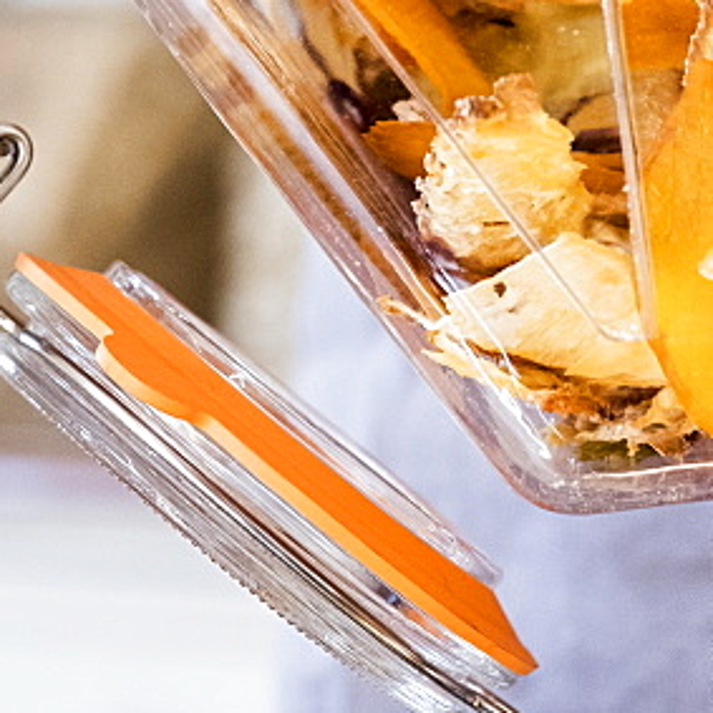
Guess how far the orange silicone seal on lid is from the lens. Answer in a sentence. It's roughly 0.639 metres from the lens.
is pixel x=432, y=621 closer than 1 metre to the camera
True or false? True.
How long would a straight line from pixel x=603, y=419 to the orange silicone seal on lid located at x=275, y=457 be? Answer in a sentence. My estimate is 0.047 metres.
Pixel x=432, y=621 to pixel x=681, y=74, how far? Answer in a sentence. My estimate is 0.096 metres.
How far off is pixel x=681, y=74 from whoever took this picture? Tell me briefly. Depth: 0.598 metres.
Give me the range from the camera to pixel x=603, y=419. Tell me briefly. 0.628 metres.
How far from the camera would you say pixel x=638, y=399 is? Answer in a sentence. Its depth is about 0.620 metres.
